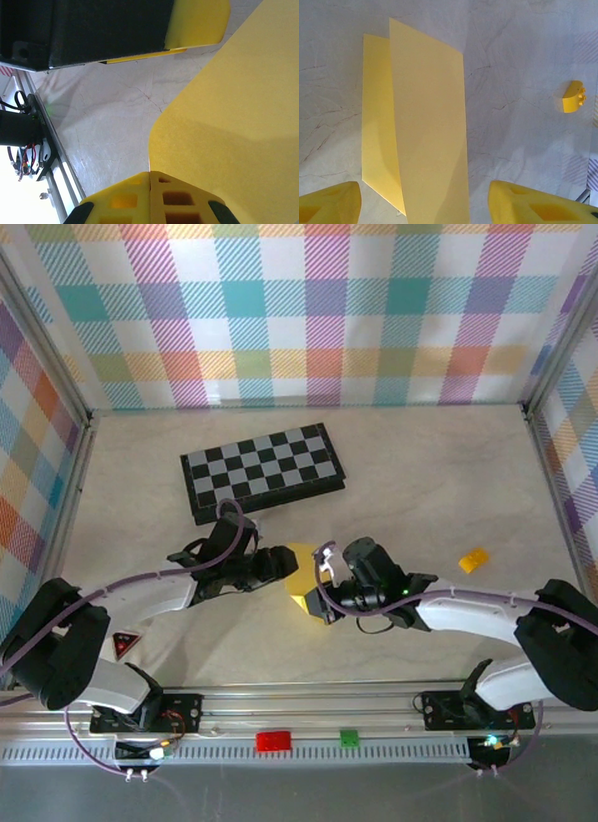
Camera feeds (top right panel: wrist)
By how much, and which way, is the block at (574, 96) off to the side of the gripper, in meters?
0.265 m to the right

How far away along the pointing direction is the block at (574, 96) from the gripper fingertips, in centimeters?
27.1 cm

